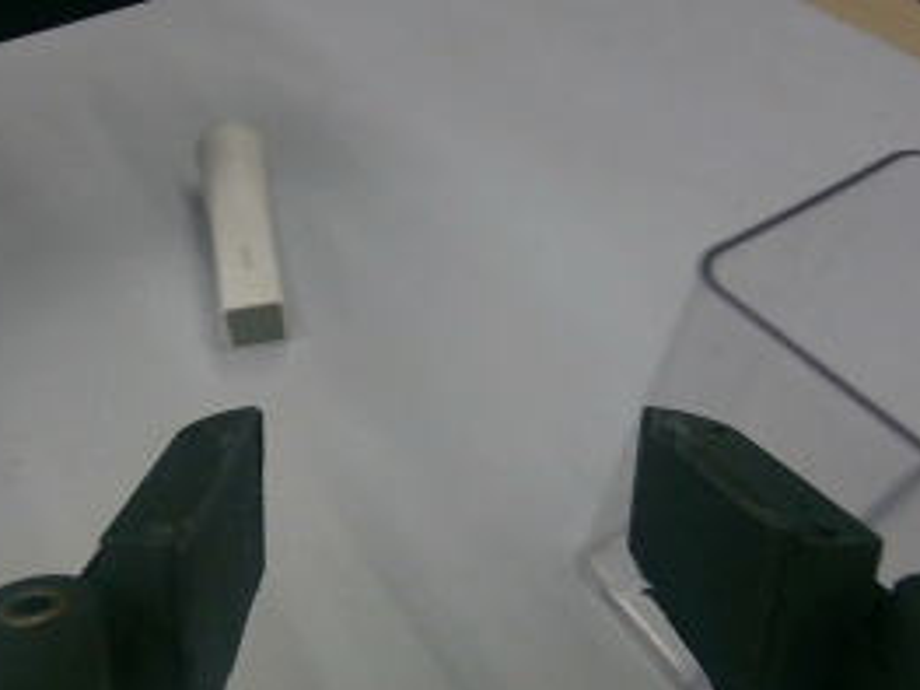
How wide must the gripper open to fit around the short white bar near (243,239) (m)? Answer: Looks like 0.020m.
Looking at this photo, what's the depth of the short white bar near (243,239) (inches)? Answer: Close to 9.9in.
